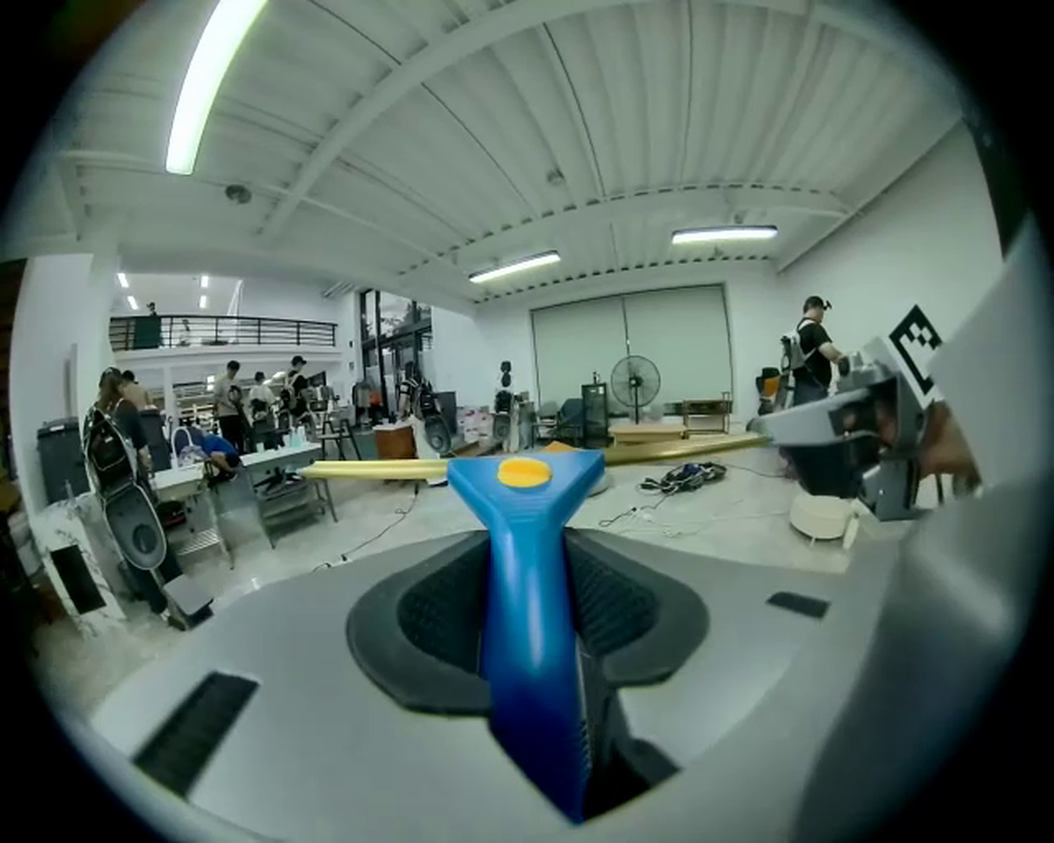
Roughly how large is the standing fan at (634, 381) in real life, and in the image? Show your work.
Actual size: about 83.5 cm
Opposite edges: (617, 401), (653, 362)
Apparent size = sqrt((653 - 617)^2 + (401 - 362)^2) = 53 px
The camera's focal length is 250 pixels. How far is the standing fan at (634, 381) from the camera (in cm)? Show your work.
Depth = focal length * actual size / apparent size = 250 * 83.5 / 53 = 393.9 cm
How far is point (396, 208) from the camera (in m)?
1.756
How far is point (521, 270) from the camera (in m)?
3.595
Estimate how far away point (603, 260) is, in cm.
337.2
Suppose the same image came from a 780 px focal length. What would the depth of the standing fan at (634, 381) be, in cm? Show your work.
Depth = focal length * actual size / apparent size = 780 * 83.5 / 53 = 1228.9 cm
